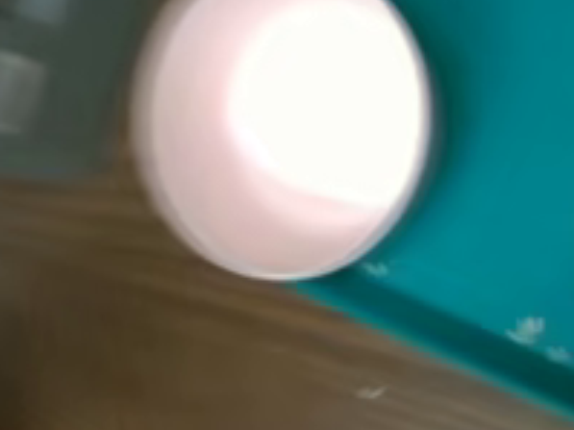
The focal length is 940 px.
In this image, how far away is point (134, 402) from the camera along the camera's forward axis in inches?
17.94

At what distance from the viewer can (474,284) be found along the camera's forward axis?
36.5 centimetres

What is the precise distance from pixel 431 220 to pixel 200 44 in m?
0.116

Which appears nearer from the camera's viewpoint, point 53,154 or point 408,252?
point 408,252

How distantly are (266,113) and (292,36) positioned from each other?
0.113ft

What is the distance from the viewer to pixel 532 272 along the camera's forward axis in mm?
354

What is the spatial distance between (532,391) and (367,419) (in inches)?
3.12

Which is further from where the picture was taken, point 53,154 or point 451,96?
point 53,154

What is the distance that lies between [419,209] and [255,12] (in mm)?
102

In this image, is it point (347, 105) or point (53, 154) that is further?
point (53, 154)

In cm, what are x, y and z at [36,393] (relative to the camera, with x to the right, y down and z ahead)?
(-12.5, 9.1, 48.8)

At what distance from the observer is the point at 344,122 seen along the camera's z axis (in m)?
0.370

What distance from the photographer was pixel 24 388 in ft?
1.613

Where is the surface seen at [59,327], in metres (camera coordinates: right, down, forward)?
(-0.112, 0.056, 0.479)

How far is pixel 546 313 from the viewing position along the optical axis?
0.351m

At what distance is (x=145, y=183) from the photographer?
0.449 m

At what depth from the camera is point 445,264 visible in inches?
14.60

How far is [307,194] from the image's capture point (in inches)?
14.93

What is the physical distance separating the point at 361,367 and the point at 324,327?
24mm

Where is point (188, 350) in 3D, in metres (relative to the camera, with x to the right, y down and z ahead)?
(-0.044, 0.063, 0.439)

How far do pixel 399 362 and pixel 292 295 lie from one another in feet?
0.185
